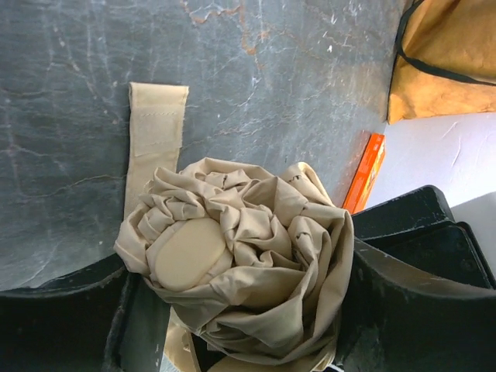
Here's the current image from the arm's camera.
Q: To put the closing strap at column 153, row 132 where the crumpled canopy at column 248, row 264 is, should it go right or left in the photo?
A: right
Q: In image coordinates, must the closing strap at column 153, row 132 move up or down to reach the crumpled canopy at column 248, row 264?
A: down
Q: Depth check: is the crumpled canopy at column 248, row 264 closer to or farther from the camera than the closing strap at column 153, row 132 is? Answer closer or farther.
A: closer
